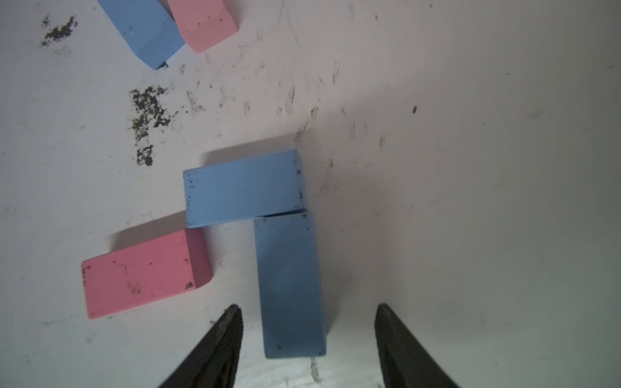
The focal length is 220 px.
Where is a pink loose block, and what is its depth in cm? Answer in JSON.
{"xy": [145, 272], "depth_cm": 11.0}
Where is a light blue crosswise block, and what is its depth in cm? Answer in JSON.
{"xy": [245, 188], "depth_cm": 10.9}
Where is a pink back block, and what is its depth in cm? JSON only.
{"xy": [201, 23], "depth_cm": 12.0}
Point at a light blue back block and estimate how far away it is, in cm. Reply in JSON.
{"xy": [145, 30], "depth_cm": 12.4}
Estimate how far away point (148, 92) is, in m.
0.136
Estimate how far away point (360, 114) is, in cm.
11.9
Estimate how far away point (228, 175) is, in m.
0.110
